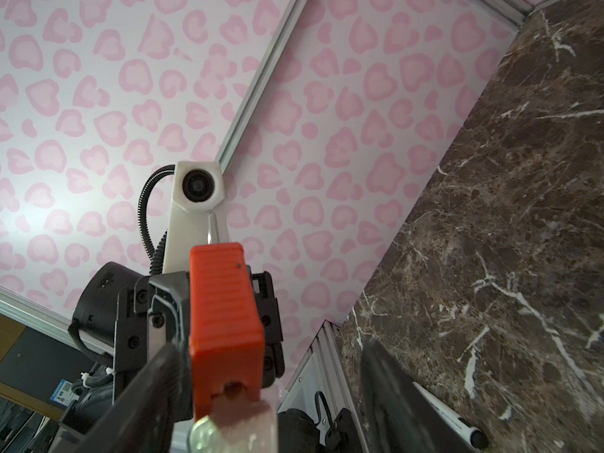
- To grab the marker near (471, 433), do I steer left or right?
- Right
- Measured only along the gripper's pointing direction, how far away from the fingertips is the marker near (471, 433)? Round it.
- 10 cm
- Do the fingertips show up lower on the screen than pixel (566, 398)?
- No
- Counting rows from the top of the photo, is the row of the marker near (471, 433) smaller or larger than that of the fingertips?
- Larger
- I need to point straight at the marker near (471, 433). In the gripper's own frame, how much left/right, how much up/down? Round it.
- Right 21 cm and down 25 cm
